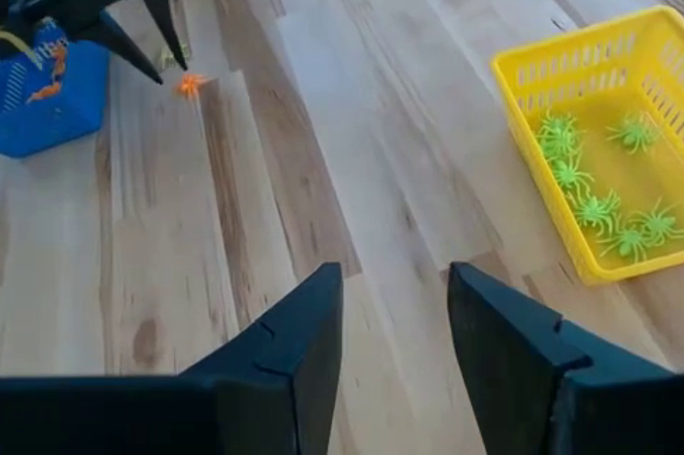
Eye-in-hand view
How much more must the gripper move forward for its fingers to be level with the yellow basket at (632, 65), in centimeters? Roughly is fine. 21 centimeters
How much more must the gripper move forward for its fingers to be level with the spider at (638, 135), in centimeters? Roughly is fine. 19 centimeters
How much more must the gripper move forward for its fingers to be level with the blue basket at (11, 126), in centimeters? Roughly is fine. 28 centimeters
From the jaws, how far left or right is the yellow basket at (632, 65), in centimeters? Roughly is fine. 17 centimeters right
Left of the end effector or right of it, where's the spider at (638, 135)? Right
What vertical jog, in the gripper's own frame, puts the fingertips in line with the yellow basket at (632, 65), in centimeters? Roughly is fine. 4 centimeters up
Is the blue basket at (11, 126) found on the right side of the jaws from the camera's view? No
